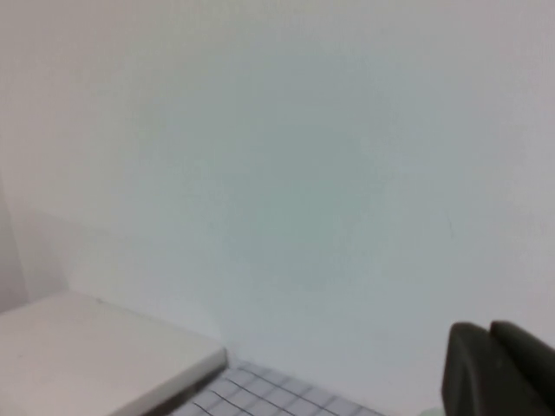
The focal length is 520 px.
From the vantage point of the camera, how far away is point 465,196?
0.52 m

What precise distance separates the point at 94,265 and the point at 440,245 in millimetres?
732

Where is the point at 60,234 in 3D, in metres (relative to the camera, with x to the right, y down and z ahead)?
(-0.438, 0.043, 1.100)

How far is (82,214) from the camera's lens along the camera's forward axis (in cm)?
102.0

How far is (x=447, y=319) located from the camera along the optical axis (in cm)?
56.9

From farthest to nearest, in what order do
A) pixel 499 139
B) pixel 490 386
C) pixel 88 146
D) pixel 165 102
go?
1. pixel 88 146
2. pixel 165 102
3. pixel 499 139
4. pixel 490 386

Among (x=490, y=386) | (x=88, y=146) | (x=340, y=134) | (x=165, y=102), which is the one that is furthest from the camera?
(x=88, y=146)

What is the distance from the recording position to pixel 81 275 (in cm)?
109.2

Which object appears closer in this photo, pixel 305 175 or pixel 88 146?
pixel 305 175

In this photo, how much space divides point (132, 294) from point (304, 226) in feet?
1.52

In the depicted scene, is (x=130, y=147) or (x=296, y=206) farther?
(x=130, y=147)

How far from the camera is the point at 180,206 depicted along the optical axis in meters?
0.82

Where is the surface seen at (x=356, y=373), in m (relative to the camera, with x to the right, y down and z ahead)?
(0.111, 0.206, 0.675)

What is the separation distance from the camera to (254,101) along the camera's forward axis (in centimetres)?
66.1

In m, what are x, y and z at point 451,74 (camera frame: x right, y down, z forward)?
(0.171, -0.133, 0.499)

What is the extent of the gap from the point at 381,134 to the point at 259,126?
172 millimetres

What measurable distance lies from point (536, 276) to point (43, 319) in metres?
0.87

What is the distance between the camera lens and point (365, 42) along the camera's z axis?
545 millimetres

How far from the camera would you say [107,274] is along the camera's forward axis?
102.6 centimetres

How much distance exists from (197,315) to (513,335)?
0.80 metres

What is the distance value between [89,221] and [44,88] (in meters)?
0.26

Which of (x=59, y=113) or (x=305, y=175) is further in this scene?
(x=59, y=113)

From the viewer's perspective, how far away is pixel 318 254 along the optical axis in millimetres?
660
